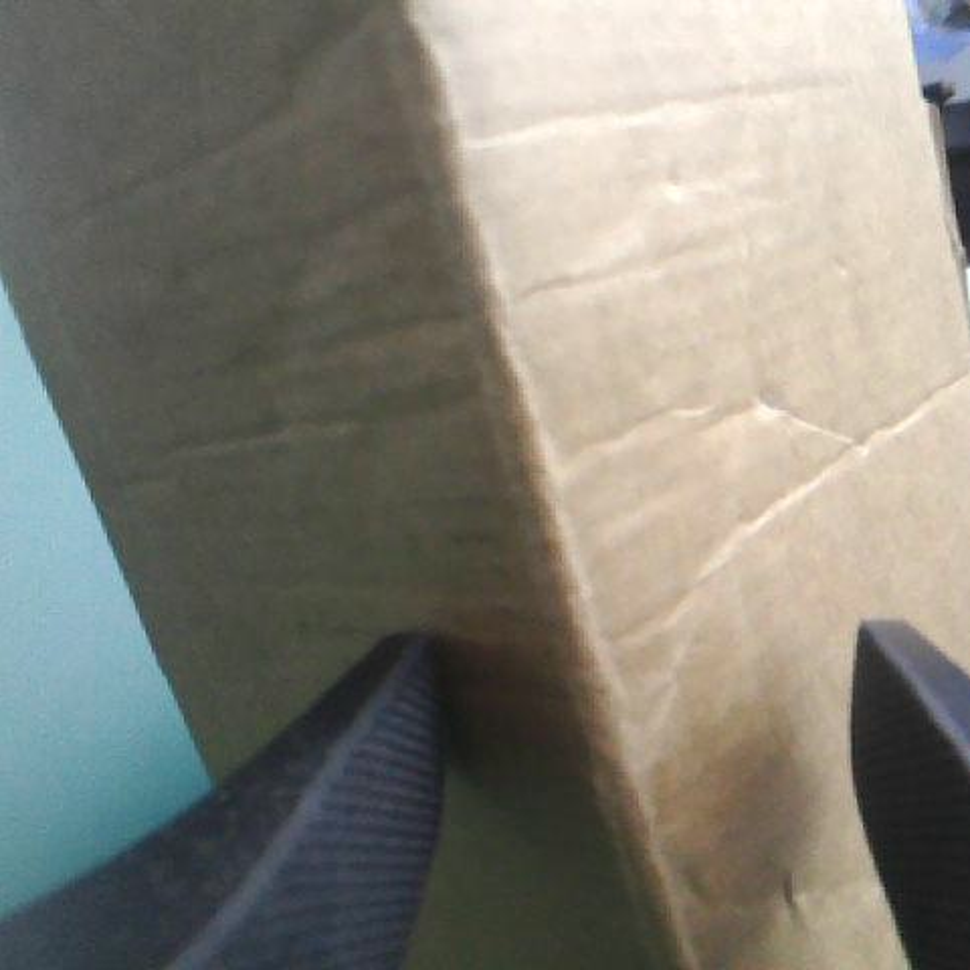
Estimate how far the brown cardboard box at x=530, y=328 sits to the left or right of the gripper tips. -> Measured left/right from the fingertips, the brown cardboard box at x=530, y=328 sits 1.2 cm to the left.
